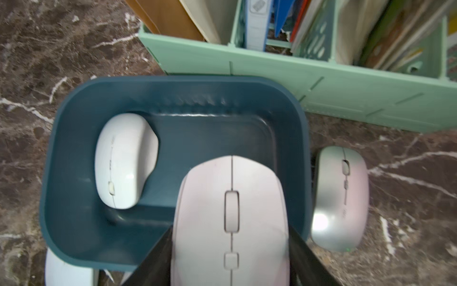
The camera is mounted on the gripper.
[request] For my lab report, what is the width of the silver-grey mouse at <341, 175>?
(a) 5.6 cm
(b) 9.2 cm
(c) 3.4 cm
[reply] a
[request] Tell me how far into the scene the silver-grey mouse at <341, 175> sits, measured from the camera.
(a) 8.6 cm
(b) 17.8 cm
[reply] b
